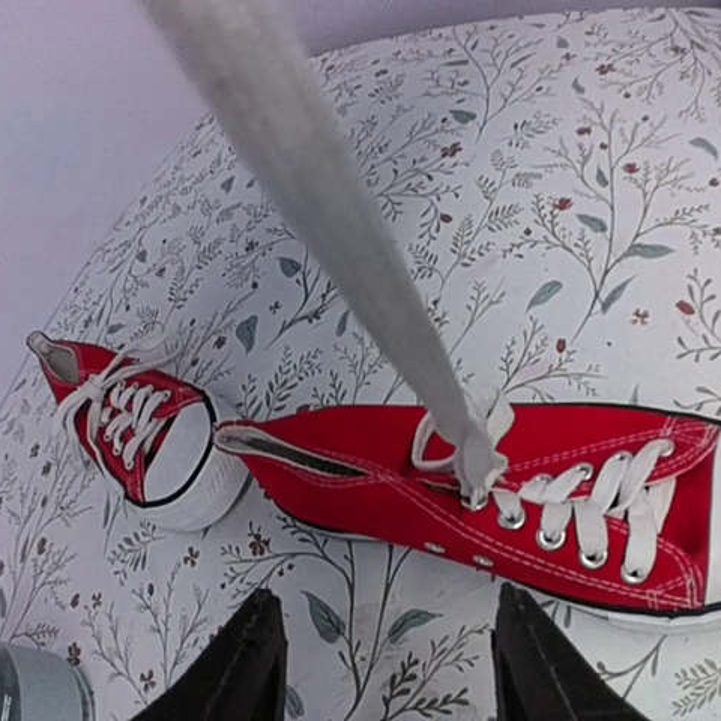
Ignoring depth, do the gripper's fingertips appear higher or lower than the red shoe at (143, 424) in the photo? lower
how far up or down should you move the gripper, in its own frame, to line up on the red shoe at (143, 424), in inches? down by 2.9 in
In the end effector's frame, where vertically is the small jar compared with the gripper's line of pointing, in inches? down by 6.4 in
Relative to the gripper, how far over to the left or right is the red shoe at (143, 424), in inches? left by 5.8 in
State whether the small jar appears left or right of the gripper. left
